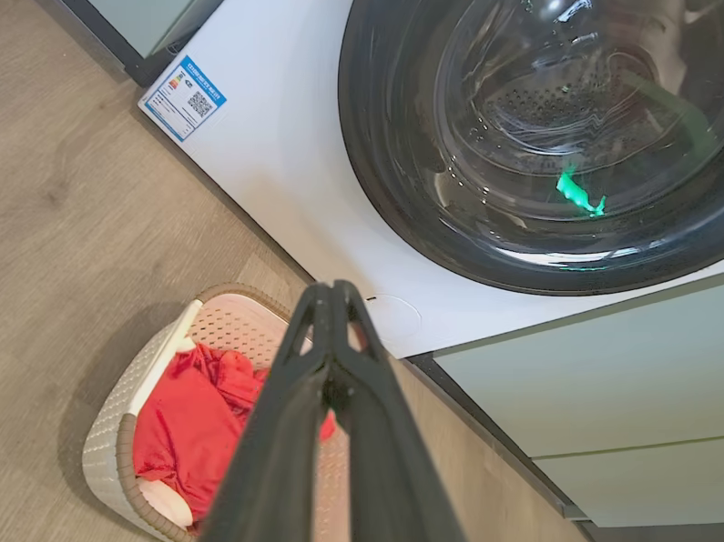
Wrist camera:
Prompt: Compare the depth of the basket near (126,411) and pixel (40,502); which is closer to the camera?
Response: The basket near (126,411)

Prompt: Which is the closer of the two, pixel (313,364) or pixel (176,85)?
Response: Pixel (313,364)

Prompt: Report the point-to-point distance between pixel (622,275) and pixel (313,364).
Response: Roughly 553 mm

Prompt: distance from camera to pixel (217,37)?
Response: Roughly 481 mm

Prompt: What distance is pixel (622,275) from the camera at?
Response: Roughly 538 mm

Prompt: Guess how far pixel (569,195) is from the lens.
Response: Roughly 530 mm

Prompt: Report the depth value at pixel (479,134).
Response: Roughly 508 mm

